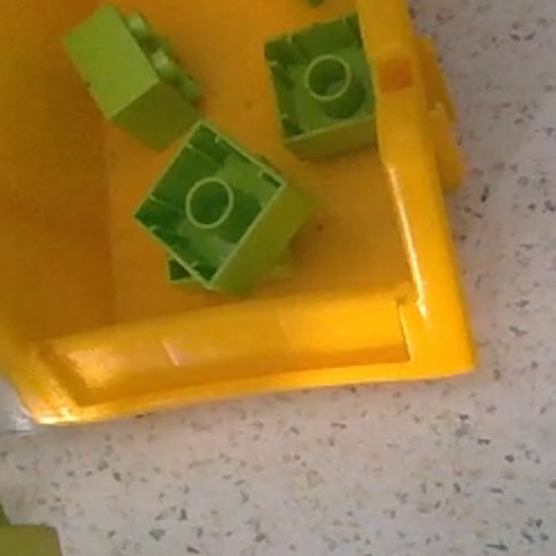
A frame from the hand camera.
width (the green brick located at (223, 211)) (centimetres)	4
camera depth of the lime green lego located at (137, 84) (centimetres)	24
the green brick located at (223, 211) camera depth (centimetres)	22
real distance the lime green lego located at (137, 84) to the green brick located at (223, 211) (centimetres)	5
